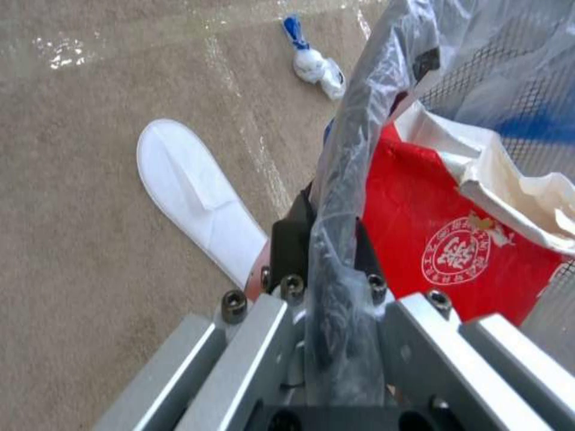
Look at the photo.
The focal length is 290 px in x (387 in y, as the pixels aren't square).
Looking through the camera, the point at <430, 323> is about 0.074 m away.
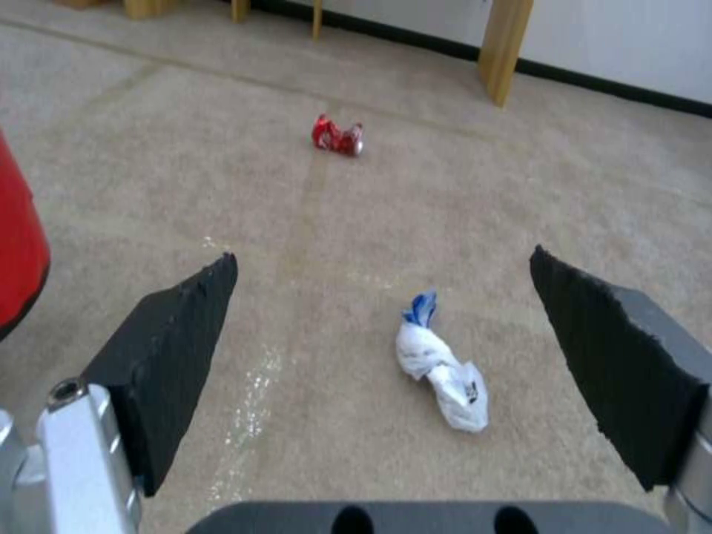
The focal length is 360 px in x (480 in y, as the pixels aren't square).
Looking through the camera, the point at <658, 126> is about 1.506 m away.
